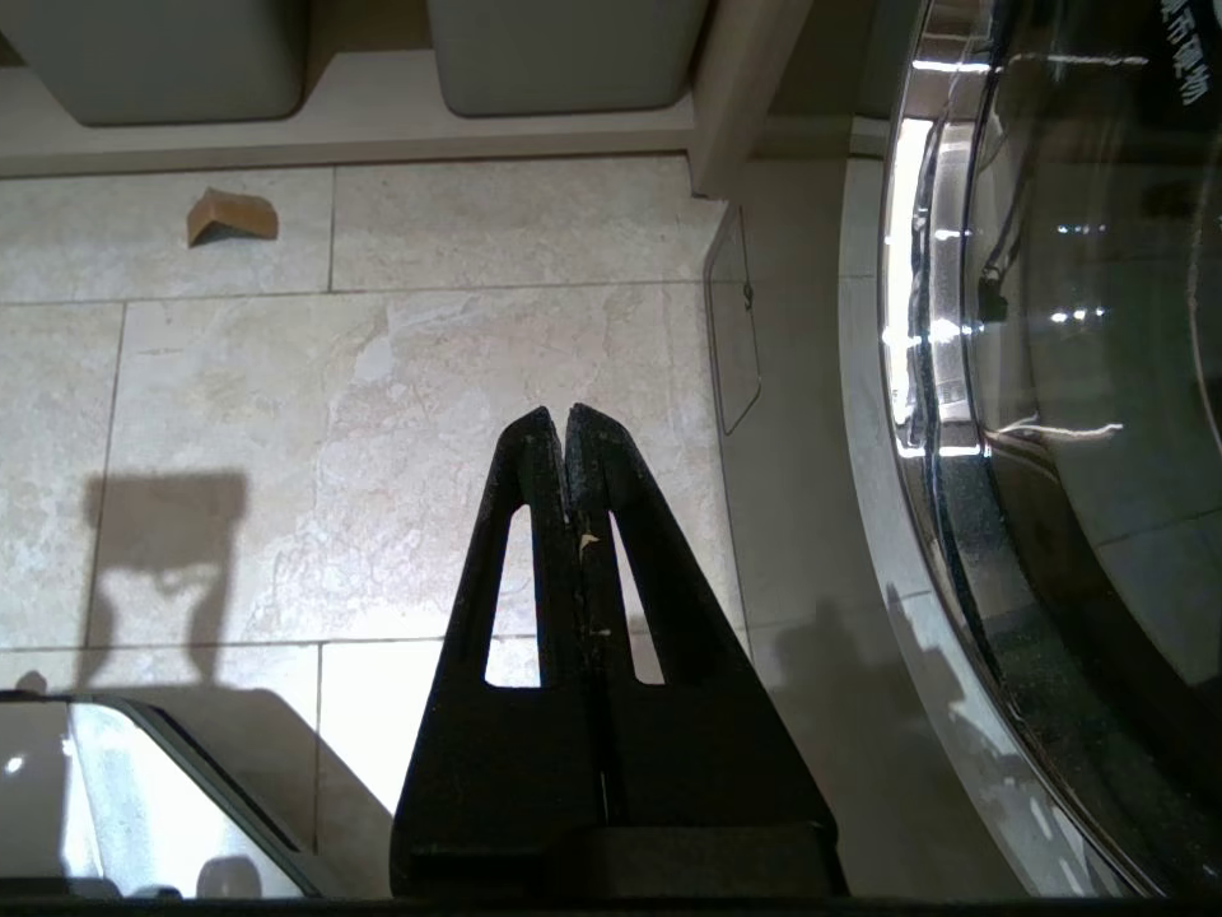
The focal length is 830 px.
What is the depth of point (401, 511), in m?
0.733
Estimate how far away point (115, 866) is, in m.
0.420
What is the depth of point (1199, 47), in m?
0.240
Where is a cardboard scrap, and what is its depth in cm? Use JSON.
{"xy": [227, 214], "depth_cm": 78.4}
